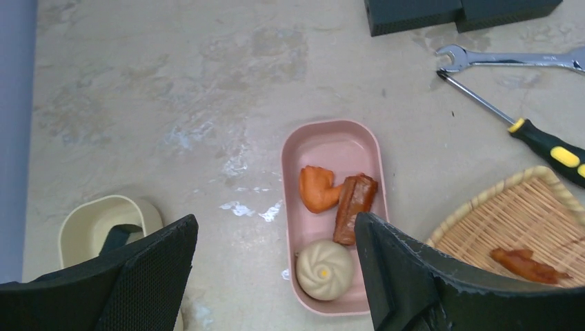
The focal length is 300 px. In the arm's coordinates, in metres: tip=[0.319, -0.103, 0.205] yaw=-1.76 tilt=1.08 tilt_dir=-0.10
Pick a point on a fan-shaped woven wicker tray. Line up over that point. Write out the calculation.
Fan-shaped woven wicker tray: pixel (525, 214)
Going straight down, the gripper lands at: (313, 229)
Gap right in the image ≈ 0.208 m
Gap up in the image ≈ 0.013 m
Image right, in the arm's axes = (cos(yaw), sin(yaw)) = (cos(-1.76), sin(-1.76)) = (-0.188, -0.982)
Image up, in the arm's axes = (-sin(yaw), cos(yaw)) = (0.982, -0.188)
Move = gap right × image right + gap up × image up = 0.208 × (-0.188, -0.982) + 0.013 × (0.982, -0.188) = (-0.026, -0.207) m
Target = tip + move = (0.319, -0.103) + (-0.026, -0.207) = (0.293, -0.310) m
Length of the move = √((-0.026)² + (-0.207)²) = 0.209 m
Lined up before moving (within 0.02 m)? 0.209 ≥ 0.02, so no
